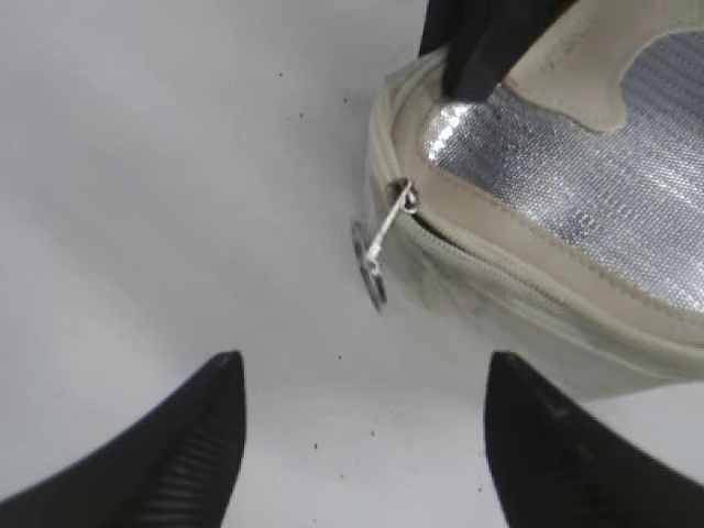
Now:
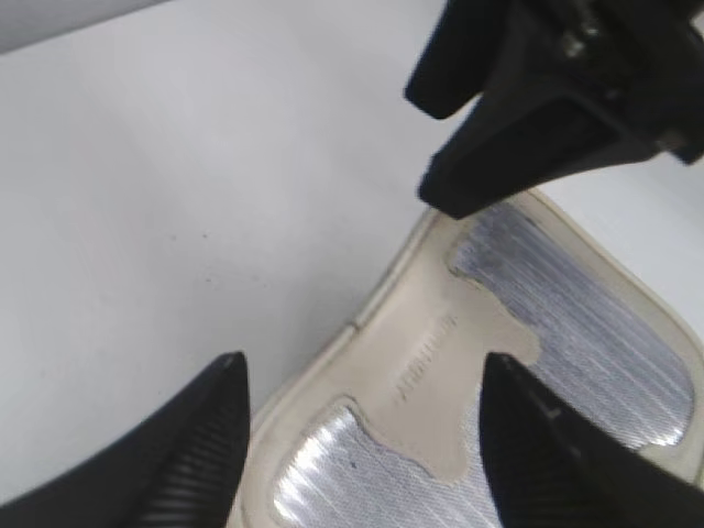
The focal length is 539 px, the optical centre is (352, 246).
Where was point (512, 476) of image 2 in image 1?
on the gripper
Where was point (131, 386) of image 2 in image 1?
[271, 238]
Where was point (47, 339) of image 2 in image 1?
[175, 217]
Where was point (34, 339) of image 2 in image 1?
[163, 220]
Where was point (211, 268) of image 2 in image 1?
[303, 111]
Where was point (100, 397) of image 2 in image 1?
[246, 255]
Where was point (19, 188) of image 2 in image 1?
[88, 88]
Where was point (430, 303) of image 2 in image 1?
out of view
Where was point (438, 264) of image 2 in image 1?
out of view
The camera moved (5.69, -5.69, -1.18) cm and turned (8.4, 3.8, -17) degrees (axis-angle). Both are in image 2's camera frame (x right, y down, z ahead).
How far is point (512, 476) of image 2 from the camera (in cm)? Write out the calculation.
Match in image 1: it moves with the camera, so can't triangulate
Estimated depth ≈ 9.9 cm
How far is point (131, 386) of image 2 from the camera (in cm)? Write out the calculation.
Match in image 1: (271, 238)
Lens distortion: small
Without the rotation = (271, 238) rotated by (-8.4, -3.8, 17) degrees = (228, 287)
Disparity in y = 287 − 386 = -99 px
Pixels from centre = 287 − 246 = 41 px
Depth = (focal length × move down − pixels from centre × move ahead) ÷ disparity = (539 × (-5.69) − 41 × (-1.18)) ÷ (-99) = (-3066.91 − (-48.38)) ÷ (-99) = -3018.53 ÷ (-99) = 30.5 cm
